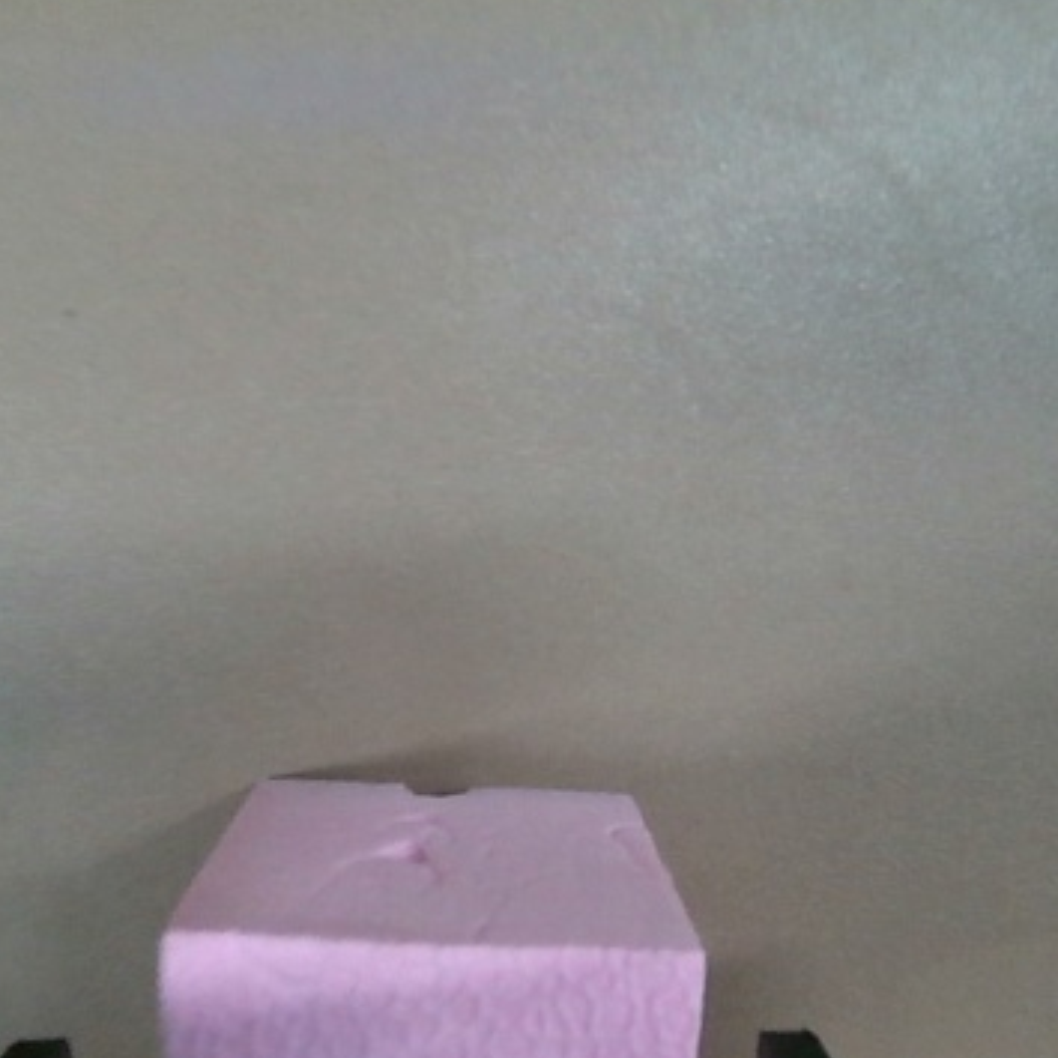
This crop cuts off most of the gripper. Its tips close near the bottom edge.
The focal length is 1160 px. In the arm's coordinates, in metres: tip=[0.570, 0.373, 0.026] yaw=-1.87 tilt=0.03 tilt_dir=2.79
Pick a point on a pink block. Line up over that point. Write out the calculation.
Pink block: pixel (434, 999)
Where the gripper would land: (420, 1050)
Offset right in the picture ~ 0.004 m
Offset up in the picture ~ 0.024 m
Picture right, in the arm's axes = (cos(yaw), sin(yaw)) = (cos(-1.87), sin(-1.87)) = (-0.295, -0.956)
Picture up, in the arm's axes = (-sin(yaw), cos(yaw)) = (0.956, -0.295)
Move = offset right * picture right + offset up * picture up = 0.004 * (-0.295, -0.956) + 0.024 * (0.956, -0.295) = (0.022, -0.011) m
Goal = tip + move = (0.570, 0.373) + (0.022, -0.011) = (0.592, 0.362) m
Distance to move = sqrt(0.022**2 + (-0.011)**2) = 0.025 m
Lined up already (within 0.02 m)? 0.025 >= 0.02, so no
